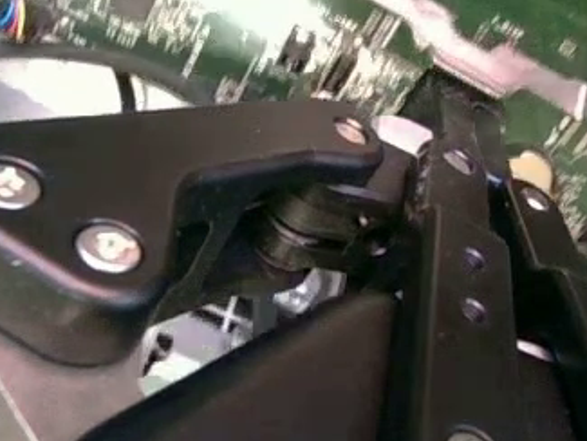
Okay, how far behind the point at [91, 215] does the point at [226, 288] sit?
~2.9 centimeters
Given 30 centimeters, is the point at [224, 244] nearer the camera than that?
yes
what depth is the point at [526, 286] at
~10.6 centimeters
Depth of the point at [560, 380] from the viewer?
~8.8 centimeters
